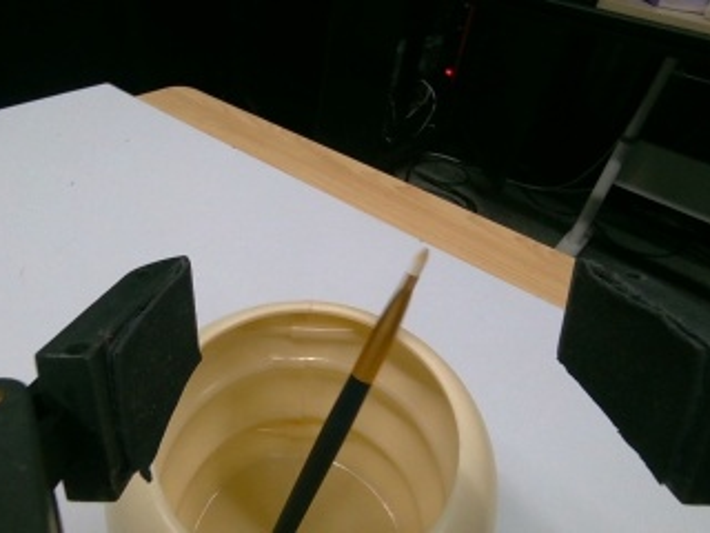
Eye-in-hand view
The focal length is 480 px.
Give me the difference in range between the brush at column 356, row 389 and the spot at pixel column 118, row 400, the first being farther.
Approximately 3.1 inches.
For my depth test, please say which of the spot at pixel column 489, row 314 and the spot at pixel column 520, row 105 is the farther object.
The spot at pixel column 520, row 105.
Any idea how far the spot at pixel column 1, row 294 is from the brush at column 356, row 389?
Approximately 9.6 inches.
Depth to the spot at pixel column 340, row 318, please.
Approximately 6.4 inches.
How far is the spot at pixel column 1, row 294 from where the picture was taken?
Approximately 10.7 inches.
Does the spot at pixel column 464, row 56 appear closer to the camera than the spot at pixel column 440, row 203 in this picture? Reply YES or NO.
NO.
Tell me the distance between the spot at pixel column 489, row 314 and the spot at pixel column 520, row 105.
Approximately 56.8 inches.
